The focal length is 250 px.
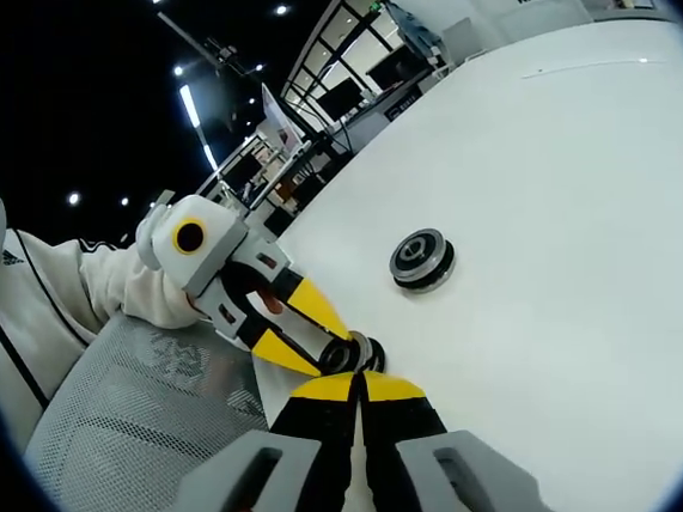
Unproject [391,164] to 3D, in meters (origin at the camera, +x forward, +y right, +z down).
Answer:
(0.383, 0.080, -0.147)

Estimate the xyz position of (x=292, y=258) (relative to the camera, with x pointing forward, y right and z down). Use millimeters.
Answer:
(406, -80, 5)

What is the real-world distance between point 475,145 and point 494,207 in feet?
0.401

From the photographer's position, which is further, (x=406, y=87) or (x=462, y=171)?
(x=406, y=87)

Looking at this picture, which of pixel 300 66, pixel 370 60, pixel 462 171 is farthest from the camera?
pixel 300 66

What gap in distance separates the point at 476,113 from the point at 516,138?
147mm

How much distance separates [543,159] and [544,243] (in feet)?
0.288

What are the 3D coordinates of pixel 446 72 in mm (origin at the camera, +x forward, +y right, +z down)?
(1754, 961, -1721)

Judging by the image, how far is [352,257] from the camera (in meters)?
0.257

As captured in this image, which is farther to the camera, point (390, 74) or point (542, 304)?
point (390, 74)

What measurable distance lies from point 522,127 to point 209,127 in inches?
188.18

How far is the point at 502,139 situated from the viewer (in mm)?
197

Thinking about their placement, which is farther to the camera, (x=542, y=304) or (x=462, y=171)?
(x=462, y=171)

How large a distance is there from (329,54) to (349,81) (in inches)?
71.56

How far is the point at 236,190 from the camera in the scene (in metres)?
3.480

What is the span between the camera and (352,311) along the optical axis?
0.195 metres

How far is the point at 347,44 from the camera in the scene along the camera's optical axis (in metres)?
2.976

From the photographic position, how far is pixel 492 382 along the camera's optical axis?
8.4 centimetres

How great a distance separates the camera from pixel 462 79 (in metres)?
0.520

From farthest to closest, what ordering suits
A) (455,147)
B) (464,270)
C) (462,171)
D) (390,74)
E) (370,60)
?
(370,60), (390,74), (455,147), (462,171), (464,270)

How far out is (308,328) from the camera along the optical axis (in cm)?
22.5

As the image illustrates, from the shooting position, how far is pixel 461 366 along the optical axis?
0.332 feet

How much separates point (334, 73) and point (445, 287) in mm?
4866
